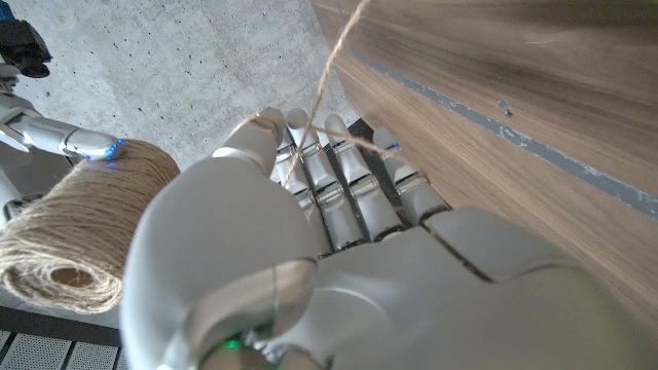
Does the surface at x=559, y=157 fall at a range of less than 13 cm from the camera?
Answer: Nope.
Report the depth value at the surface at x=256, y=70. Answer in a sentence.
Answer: The distance from the camera to the surface at x=256, y=70 is 72.1 cm.
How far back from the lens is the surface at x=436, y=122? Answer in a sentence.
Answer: From the viewpoint of this photo, the surface at x=436, y=122 is 38.6 cm away.
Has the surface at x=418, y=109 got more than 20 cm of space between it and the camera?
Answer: Yep.
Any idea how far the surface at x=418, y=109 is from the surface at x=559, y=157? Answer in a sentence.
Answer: A straight line from the surface at x=418, y=109 to the surface at x=559, y=157 would be 23.0 cm long.
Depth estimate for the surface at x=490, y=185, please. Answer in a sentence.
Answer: In camera coordinates, the surface at x=490, y=185 has a depth of 33.8 cm.
